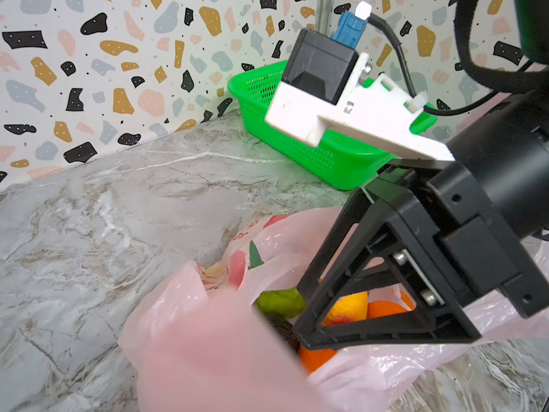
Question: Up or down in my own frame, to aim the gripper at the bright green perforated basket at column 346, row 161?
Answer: Down

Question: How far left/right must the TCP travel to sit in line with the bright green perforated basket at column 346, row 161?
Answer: Right by 14.0 centimetres

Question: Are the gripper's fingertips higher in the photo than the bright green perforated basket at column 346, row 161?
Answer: No

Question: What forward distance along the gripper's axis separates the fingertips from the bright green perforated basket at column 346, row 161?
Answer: 39.1 centimetres

